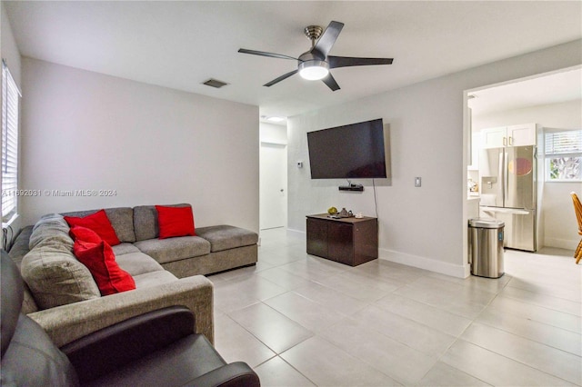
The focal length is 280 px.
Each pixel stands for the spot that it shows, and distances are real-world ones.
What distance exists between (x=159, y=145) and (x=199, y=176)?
72cm

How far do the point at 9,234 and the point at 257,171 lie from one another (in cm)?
328

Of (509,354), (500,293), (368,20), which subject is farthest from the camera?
(500,293)

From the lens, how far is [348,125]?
4.27 meters

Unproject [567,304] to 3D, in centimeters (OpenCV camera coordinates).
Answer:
(262, 105, 262)

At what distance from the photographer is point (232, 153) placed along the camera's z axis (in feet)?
15.4

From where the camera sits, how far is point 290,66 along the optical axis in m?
3.19

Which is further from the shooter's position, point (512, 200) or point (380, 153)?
point (512, 200)

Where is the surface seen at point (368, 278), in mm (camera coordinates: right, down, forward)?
(947, 1036, 3379)

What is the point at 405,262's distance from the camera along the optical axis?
3949 millimetres

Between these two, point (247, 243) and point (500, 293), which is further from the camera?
point (247, 243)

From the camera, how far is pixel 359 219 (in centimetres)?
414

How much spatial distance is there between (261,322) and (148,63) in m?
2.98

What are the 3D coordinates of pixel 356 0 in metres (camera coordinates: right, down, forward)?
(0.47, -1.41, 2.02)

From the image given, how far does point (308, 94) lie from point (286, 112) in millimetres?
1195

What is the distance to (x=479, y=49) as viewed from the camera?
9.17 ft

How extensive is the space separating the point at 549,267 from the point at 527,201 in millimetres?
1325

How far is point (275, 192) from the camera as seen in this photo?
688 centimetres

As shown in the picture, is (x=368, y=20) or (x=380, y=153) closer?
(x=368, y=20)

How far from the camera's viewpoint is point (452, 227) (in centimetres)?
349

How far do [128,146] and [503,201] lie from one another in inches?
239

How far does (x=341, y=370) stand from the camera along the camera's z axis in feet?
5.80

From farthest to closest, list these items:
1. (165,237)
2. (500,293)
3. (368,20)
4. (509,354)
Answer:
1. (165,237)
2. (500,293)
3. (368,20)
4. (509,354)
